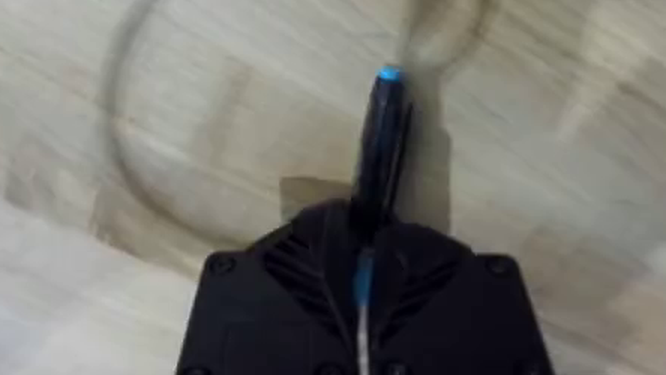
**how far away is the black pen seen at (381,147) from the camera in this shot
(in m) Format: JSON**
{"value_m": 0.186}

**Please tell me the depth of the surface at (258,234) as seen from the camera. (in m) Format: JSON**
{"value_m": 0.213}

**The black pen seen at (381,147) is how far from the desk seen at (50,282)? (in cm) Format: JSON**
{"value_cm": 14.5}

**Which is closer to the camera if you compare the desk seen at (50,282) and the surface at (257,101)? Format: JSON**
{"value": "surface at (257,101)"}

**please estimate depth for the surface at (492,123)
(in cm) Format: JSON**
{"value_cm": 19.2}

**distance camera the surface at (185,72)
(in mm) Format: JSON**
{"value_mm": 189}

